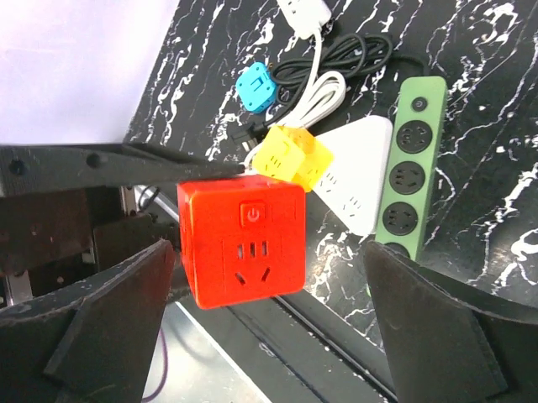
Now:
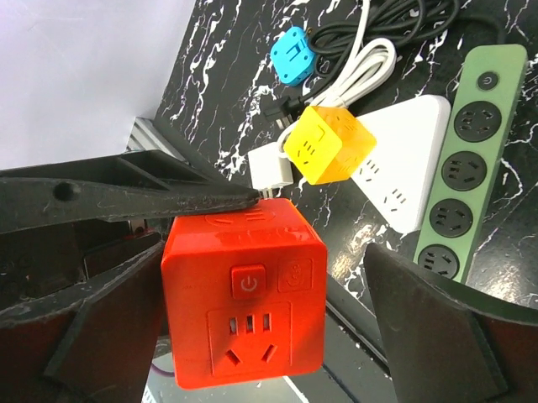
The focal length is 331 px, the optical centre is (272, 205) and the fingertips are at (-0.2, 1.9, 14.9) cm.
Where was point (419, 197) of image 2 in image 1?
[373, 202]
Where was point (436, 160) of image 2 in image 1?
[384, 170]
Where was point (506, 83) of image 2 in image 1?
[433, 106]
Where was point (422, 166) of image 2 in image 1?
[373, 175]
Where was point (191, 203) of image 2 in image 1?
[195, 171]
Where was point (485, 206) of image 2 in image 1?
[427, 207]
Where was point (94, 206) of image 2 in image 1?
[118, 173]
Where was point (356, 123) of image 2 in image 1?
[315, 141]
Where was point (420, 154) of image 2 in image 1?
[371, 164]
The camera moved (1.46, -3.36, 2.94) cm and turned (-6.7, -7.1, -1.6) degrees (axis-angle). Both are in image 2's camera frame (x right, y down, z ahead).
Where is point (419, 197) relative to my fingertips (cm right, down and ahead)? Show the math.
In image 1: (373, 202)
Lens distortion: small
Without the rotation = (373, 202) rotated by (6.7, 7.1, 1.6) degrees = (421, 166)
Shift in y = 166 - 197 = -31 px
Pixels from centre = 166 - 205 = -39 px
Depth = (focal length · move down - pixels from centre · move ahead) / shift = (331 · (-3.36) - (-39) · 2.94) / (-31) = (-1112.16 - (-114.66)) / (-31) = -997.5 / (-31) = 32.2 cm
Right of the camera ≈ 14.4 cm
Down from the camera ≈ -0.7 cm
From the fingertips = (right, down, depth) - fingertips = (14.4, -0.7, 32.2) - (-0.2, 1.9, 14.9) = (14.6, -2.6, 17.3) cm
If I closed now, would that point be between the fingertips? no
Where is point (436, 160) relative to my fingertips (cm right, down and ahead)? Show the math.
In image 1: (384, 170)
Lens distortion: small
Without the rotation = (384, 170) rotated by (6.7, 7.1, 1.6) degrees = (436, 131)
Shift in y = 131 - 160 = -29 px
Pixels from centre = 131 - 205 = -74 px
Depth = (focal length · move down - pixels from centre · move ahead) / shift = (331 · (-3.36) - (-74) · 2.94) / (-29) = (-1112.16 - (-217.56)) / (-29) = -894.6 / (-29) = 30.8 cm
Right of the camera ≈ 15.5 cm
Down from the camera ≈ -4.2 cm
From the fingertips = (right, down, depth) - fingertips = (15.5, -4.2, 30.8) - (-0.2, 1.9, 14.9) = (15.7, -6.1, 15.9) cm
If I closed now, would that point be between the fingertips? no
